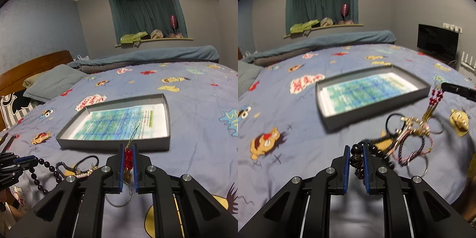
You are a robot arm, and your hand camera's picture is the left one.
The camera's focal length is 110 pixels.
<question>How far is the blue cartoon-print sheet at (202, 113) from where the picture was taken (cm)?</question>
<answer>23.9 centimeters.</answer>
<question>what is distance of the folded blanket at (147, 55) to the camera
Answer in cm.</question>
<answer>103.3 centimeters.</answer>
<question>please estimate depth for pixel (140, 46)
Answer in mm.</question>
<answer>1917 millimeters.</answer>
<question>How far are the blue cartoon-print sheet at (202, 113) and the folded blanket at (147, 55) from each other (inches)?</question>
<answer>40.8 inches.</answer>
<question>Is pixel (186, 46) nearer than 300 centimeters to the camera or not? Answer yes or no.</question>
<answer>Yes.</answer>
